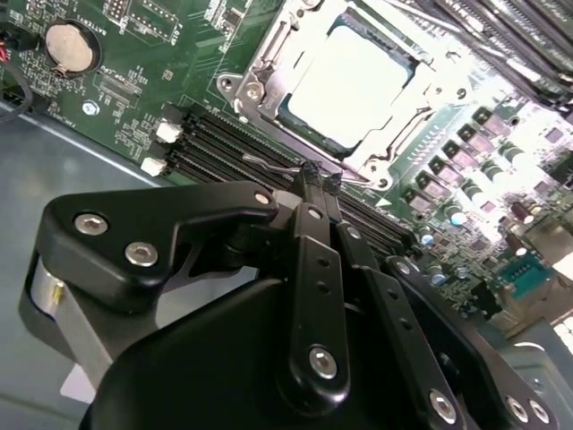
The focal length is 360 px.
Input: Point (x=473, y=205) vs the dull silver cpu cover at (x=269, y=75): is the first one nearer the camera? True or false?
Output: false
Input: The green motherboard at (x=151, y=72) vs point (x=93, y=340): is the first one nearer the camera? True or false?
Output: false
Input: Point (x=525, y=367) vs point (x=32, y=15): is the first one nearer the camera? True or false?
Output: false
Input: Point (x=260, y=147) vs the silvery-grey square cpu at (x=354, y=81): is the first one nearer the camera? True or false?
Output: false
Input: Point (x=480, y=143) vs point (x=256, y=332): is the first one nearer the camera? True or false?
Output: false
